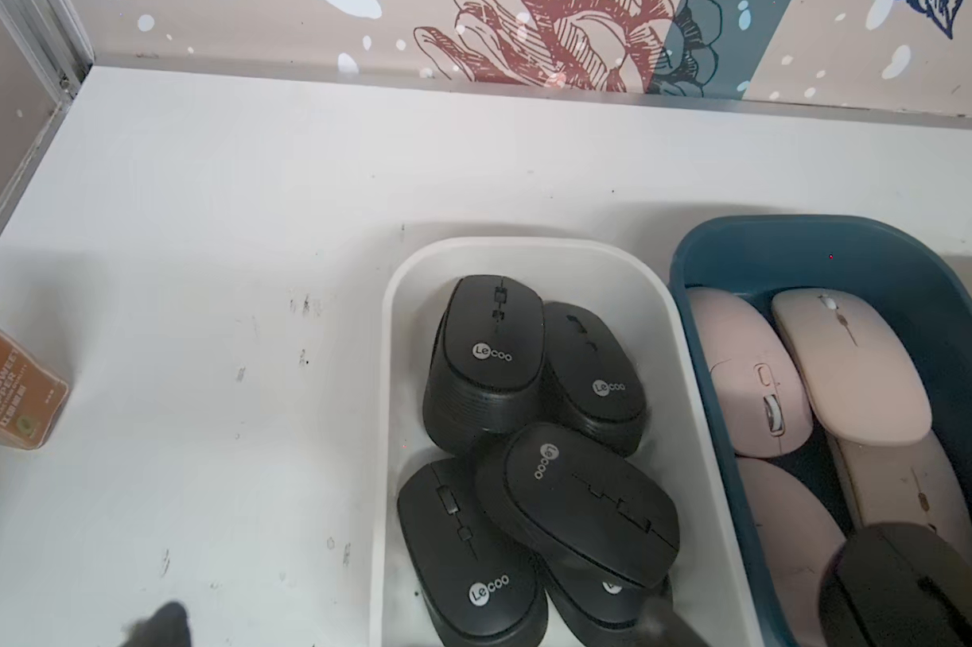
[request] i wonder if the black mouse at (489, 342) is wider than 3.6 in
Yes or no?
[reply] No
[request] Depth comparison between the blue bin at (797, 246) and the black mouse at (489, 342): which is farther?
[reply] blue bin
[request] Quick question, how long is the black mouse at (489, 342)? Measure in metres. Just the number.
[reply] 0.092
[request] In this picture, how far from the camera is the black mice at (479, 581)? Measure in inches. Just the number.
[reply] 10.2
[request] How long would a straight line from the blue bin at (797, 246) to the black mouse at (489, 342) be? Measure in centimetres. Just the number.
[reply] 21.6
